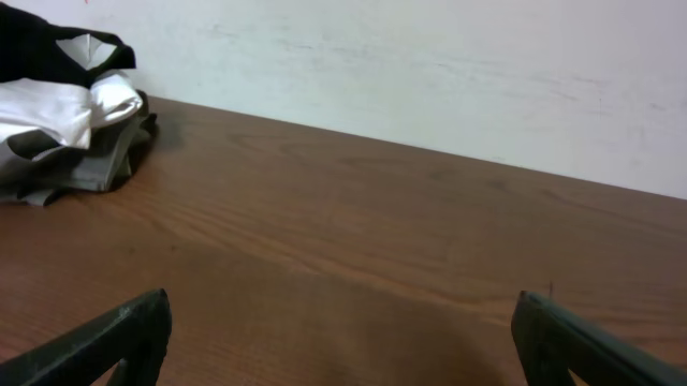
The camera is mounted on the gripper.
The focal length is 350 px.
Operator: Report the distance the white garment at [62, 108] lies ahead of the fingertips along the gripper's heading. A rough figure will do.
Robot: 31 centimeters ahead.
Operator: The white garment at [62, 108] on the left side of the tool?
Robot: Yep
